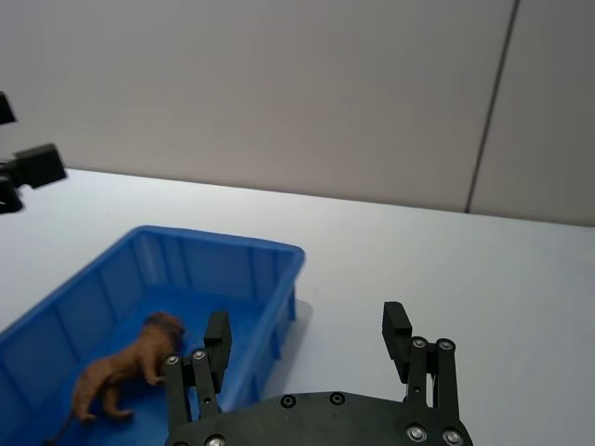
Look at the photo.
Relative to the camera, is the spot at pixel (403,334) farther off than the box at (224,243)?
No
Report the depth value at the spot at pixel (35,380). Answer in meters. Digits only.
0.270
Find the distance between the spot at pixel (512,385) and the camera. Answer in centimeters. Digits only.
29.0
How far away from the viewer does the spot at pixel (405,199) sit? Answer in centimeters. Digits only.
54.7
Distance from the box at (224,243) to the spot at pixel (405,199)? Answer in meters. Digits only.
0.314
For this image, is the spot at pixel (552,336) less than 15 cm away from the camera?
No
